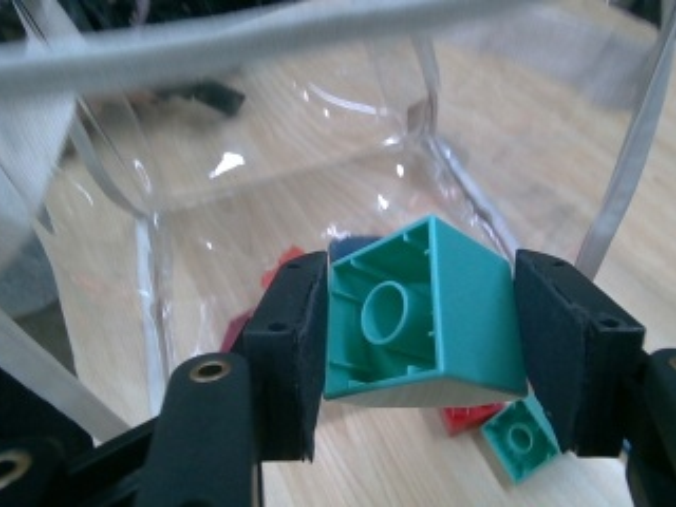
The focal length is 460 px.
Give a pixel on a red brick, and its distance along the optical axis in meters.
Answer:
[470,417], 0.229 meters

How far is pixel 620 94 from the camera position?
16.2 centimetres

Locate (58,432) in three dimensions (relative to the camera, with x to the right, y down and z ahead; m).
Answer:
(-0.190, 0.122, 0.332)

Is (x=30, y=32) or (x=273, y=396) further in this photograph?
(x=30, y=32)

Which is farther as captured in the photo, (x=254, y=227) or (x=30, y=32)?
(x=254, y=227)

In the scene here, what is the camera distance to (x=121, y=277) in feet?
1.096

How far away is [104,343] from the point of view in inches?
11.98

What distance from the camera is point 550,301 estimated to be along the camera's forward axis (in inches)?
3.24

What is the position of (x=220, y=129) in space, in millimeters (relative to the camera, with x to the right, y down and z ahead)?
(-103, -111, 422)

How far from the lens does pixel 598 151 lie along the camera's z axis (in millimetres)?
353

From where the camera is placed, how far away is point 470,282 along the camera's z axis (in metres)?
0.095

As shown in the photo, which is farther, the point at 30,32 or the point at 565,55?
the point at 30,32

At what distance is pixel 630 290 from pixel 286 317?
0.282 metres

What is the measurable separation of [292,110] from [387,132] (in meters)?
0.094

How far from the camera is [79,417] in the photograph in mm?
179

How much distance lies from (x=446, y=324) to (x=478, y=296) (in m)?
0.014

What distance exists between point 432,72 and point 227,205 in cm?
18.3

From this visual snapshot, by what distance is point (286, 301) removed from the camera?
0.082 m

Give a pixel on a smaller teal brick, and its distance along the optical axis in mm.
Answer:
[518,438], 222 mm
